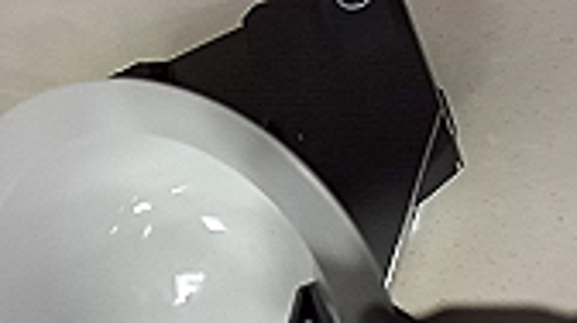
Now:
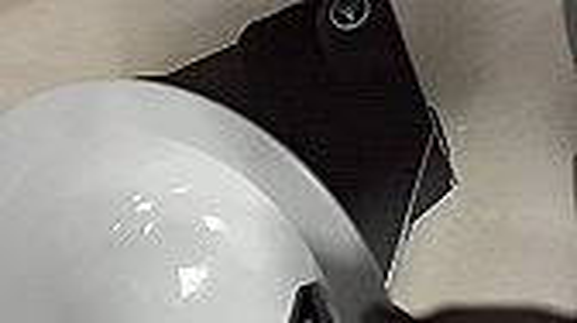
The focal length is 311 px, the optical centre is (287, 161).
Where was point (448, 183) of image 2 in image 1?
[454, 166]
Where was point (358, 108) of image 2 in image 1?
[364, 89]
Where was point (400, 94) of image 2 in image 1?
[406, 74]
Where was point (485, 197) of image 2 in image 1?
[492, 183]
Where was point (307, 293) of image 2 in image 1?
on the gripper
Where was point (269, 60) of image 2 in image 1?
[272, 42]
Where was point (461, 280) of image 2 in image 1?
[467, 266]
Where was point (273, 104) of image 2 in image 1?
[276, 87]
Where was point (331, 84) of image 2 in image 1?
[336, 65]
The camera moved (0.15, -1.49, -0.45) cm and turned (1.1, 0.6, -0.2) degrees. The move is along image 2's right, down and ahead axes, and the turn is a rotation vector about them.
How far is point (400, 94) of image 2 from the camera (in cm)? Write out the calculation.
Match in image 1: (406, 74)
Lens distortion: small
Corrected for the turn = (406, 74) rotated by (-1.1, -0.6, 0.2) degrees = (402, 81)
Shift in y = 81 − 94 = -13 px
Pixels from centre = 81 − 161 = -80 px
Depth = (focal length × move down − pixels from centre × move ahead) / shift = (311 × (-1.49) − (-80) × (-0.45)) / (-13) = (-463.39 − 36) / (-13) = -499.39 / (-13) = 38.4 cm
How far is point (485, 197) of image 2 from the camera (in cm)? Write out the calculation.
Match in image 1: (492, 183)
Lens distortion: small
Corrected for the turn = (492, 183) rotated by (-1.1, -0.6, 0.2) degrees = (488, 190)
Shift in y = 190 − 197 = -7 px, too small to triangulate
Estimated depth ≈ 59.9 cm
